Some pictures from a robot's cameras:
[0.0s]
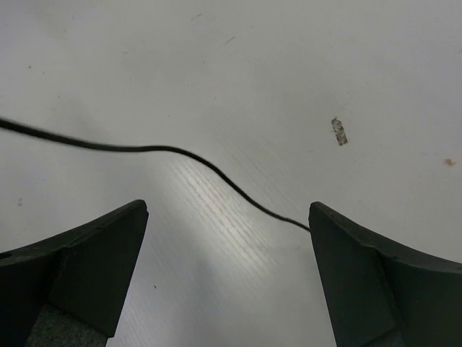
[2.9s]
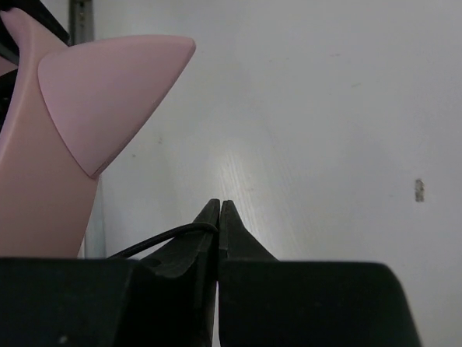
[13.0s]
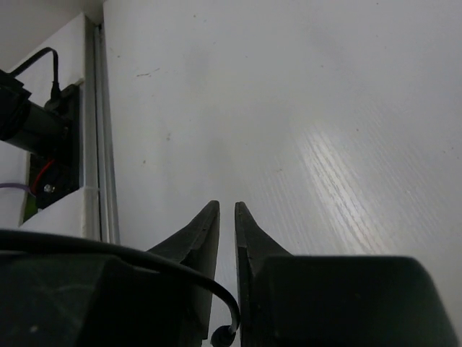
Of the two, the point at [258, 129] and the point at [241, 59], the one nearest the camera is the point at [258, 129].
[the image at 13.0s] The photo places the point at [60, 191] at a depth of 14.3 inches.
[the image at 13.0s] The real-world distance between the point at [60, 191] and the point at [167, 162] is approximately 6.5 inches.
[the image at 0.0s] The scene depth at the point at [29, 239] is 10.9 inches.
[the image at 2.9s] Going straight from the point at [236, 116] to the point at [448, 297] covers 12.9 inches.
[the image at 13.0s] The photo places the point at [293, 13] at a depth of 12.4 inches.
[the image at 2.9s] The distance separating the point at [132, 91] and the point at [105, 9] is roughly 22.3 inches.
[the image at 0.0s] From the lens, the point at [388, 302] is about 2.8 inches away.
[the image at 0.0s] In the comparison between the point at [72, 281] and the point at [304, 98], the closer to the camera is the point at [72, 281].
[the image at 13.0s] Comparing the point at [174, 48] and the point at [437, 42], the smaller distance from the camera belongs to the point at [437, 42].
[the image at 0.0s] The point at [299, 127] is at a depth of 11.5 inches.
